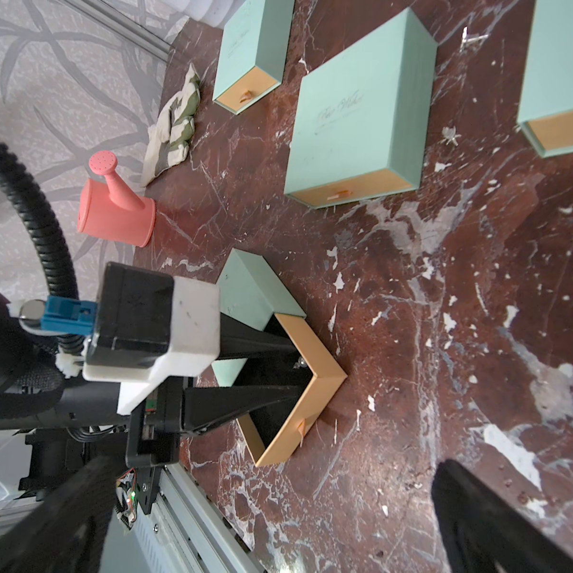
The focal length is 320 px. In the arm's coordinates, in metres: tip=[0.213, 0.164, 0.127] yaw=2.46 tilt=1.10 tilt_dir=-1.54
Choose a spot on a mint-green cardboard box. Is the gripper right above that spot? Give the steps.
Mint-green cardboard box: at (355, 111)
Going straight down, the gripper lands at: (456, 436)
Error right in the picture ≈ -0.020 m
Error up in the picture ≈ 0.181 m
Picture right, in the arm's axes = (cos(yaw), sin(yaw)) = (cos(2.46), sin(2.46)) = (-0.777, 0.630)
Picture up, in the arm's axes = (-sin(yaw), cos(yaw)) = (-0.630, -0.777)
Move = error right · picture right + error up · picture up = -0.020 · (-0.777, 0.630) + 0.181 · (-0.630, -0.777) = (-0.098, -0.153) m
New position = tip + move = (0.213, 0.164) + (-0.098, -0.153) = (0.115, 0.011) m
Length of the move = √((-0.098)² + (-0.153)²) = 0.182 m
Lined up (within 0.02 m)? 0.182 ≥ 0.02, so no
